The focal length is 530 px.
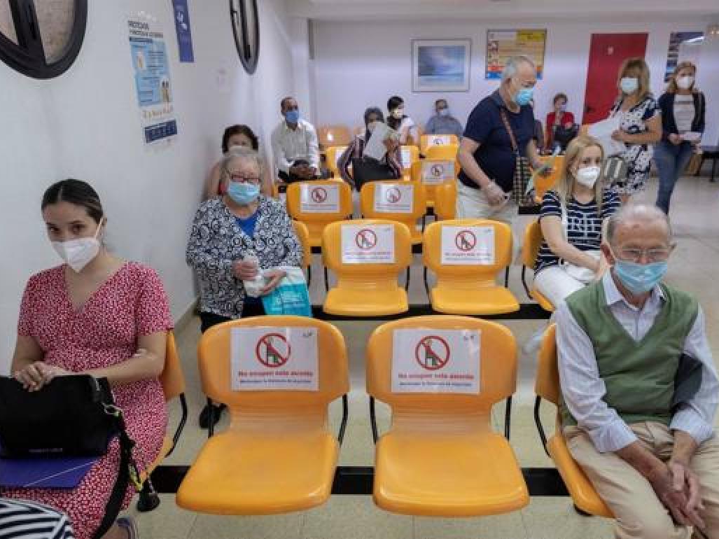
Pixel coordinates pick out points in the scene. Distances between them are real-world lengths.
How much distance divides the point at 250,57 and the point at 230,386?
4.80 meters

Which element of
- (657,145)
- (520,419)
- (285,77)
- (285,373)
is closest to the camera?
(285,373)

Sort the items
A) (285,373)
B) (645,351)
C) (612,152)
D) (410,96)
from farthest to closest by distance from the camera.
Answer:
(410,96) > (612,152) > (285,373) > (645,351)

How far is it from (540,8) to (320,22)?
3.79 metres

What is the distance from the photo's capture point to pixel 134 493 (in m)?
1.73

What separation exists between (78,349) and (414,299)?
2780mm

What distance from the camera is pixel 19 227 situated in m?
2.22

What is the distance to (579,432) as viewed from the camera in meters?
1.72

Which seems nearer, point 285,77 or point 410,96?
point 285,77

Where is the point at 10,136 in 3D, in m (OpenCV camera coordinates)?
(-1.38, -0.53, 2.19)

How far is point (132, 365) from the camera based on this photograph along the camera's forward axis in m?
1.78

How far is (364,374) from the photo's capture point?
324 centimetres

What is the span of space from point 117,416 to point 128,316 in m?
0.41

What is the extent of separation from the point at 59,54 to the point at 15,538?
2247mm

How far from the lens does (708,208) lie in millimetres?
7137

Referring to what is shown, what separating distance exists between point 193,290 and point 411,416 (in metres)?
2.62

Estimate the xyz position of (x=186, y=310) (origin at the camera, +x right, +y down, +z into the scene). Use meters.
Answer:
(-1.25, 0.30, 3.93)

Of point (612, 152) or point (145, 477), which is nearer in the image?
point (145, 477)

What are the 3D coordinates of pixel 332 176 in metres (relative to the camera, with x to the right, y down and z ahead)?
(-0.32, -1.10, 6.31)

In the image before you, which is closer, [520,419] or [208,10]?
[520,419]

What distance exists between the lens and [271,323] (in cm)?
193

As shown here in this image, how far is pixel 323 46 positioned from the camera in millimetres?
9743

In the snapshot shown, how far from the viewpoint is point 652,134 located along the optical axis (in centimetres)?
436
